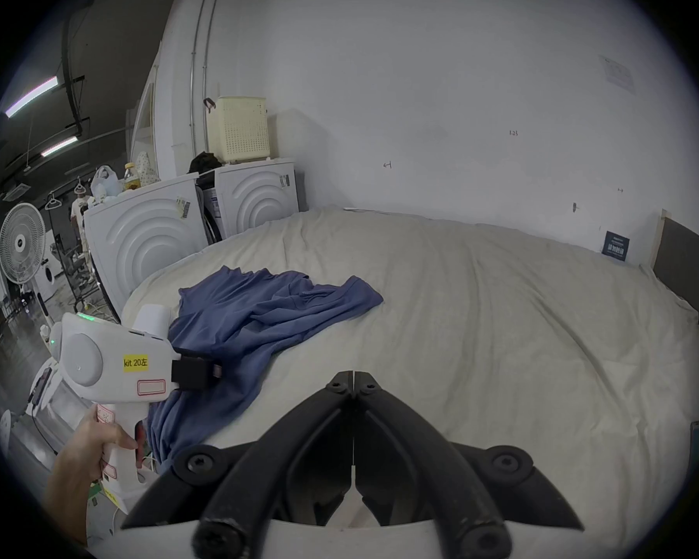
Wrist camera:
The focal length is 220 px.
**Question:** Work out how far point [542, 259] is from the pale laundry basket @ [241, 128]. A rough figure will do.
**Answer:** approximately 169cm

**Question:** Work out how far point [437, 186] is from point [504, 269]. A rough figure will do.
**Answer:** approximately 68cm

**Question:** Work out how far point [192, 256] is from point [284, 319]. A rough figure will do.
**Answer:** approximately 63cm

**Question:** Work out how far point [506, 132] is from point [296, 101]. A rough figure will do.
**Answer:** approximately 132cm

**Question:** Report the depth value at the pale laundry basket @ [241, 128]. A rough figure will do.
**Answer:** approximately 109cm

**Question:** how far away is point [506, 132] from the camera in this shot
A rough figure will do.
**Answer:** approximately 67cm

